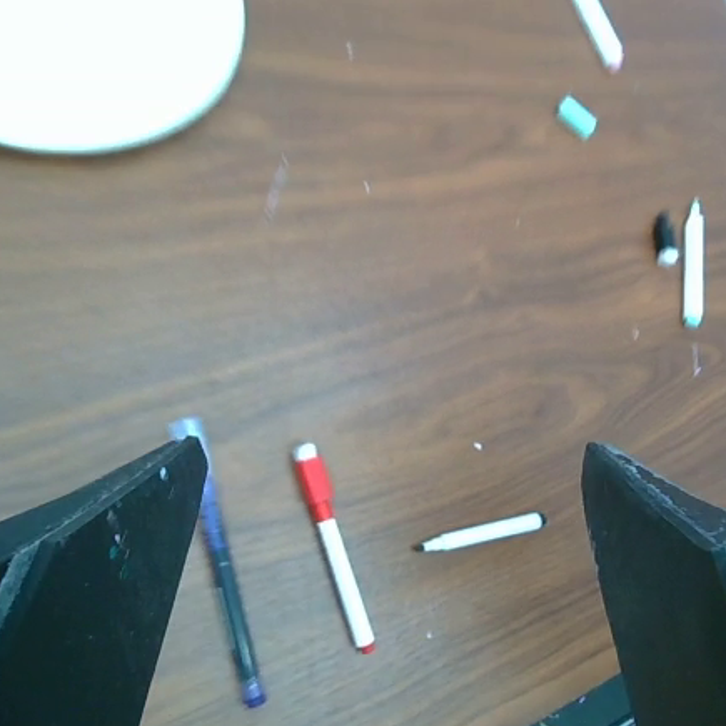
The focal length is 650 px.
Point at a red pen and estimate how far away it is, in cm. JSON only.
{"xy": [312, 476], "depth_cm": 33.6}
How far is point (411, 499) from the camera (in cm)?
37.0
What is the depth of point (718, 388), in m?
0.507
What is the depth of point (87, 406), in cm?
30.8
